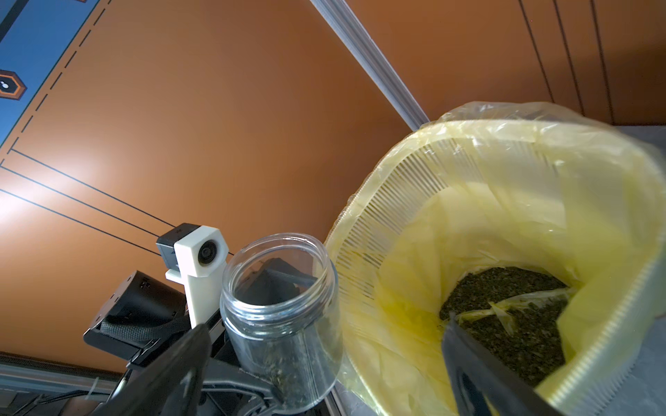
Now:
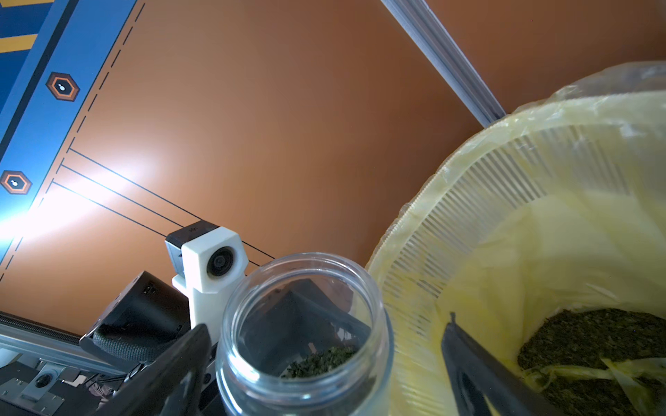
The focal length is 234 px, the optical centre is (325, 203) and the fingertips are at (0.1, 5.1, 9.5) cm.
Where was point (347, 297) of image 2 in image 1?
[308, 263]
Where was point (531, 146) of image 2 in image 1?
[433, 152]
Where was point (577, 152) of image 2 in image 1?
[458, 156]
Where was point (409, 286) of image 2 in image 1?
[356, 259]
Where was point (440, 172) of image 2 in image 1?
[375, 170]
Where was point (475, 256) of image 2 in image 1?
[404, 234]
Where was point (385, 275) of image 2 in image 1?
[338, 250]
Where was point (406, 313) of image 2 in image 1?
[354, 280]
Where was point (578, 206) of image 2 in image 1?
[465, 194]
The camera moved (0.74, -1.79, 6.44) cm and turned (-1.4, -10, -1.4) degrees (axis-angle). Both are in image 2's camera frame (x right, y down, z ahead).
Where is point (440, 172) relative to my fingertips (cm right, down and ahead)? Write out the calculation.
In image 1: (375, 170)
Lens distortion: small
Corrected for the turn = (375, 170) rotated by (1.4, 10, 1.4) degrees = (421, 164)
Shift in x = 421 - 440 = -19 px
Pixels from centre = 421 - 325 = 96 px
Depth = (focal length * move right - pixels from centre * move ahead) / shift = (234 * 0.74 - 96 * 6.44) / (-19) = (173.16 - 618.24) / (-19) = -445.08 / (-19) = 23.4 cm
Right of the camera: about 11.5 cm
Down from the camera: about -2.9 cm
From the fingertips = (right, down, depth) - fingertips = (11.5, -2.9, 23.4) - (0.1, 5.1, 9.5) = (11.4, -8.0, 13.9) cm
Between the fingers? no
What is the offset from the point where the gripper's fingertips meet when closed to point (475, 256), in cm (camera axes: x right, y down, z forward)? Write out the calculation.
In image 1: (404, 234)
Lens distortion: small
Corrected for the turn = (404, 234) rotated by (1.4, 10, 1.4) degrees = (452, 233)
Shift in x = 452 - 475 = -23 px
Pixels from centre = 452 - 325 = 127 px
Depth = (focal length * move right - pixels from centre * move ahead) / shift = (234 * 0.74 - 127 * 6.44) / (-23) = (173.16 - 817.88) / (-23) = -644.72 / (-23) = 28.0 cm
Right of the camera: about 18.0 cm
Down from the camera: about 5.9 cm
From the fingertips = (right, down, depth) - fingertips = (18.0, 5.9, 28.0) - (0.1, 5.1, 9.5) = (17.9, 0.8, 18.5) cm
Between the fingers? no
